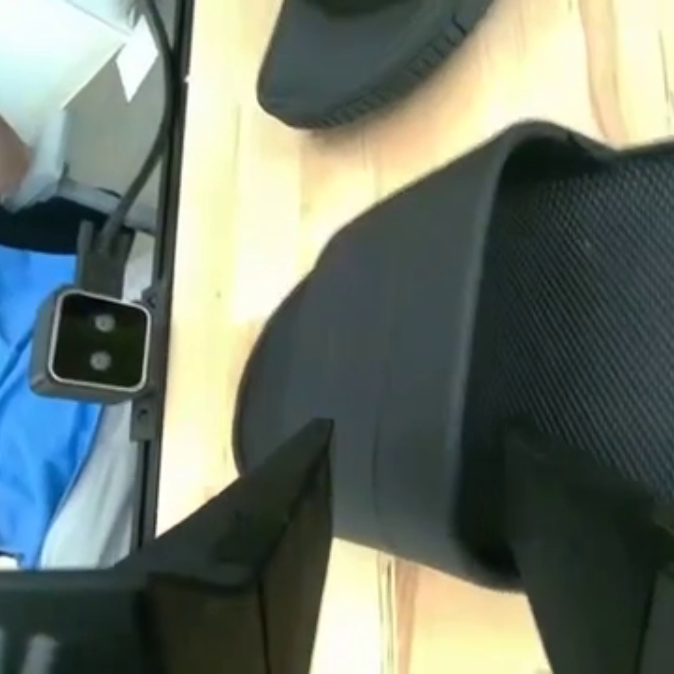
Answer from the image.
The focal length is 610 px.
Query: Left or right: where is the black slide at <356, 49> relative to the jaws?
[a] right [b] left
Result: b
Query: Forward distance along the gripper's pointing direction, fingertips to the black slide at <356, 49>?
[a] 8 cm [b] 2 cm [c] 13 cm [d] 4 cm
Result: c
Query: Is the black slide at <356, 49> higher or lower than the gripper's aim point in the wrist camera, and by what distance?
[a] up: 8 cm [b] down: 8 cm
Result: a
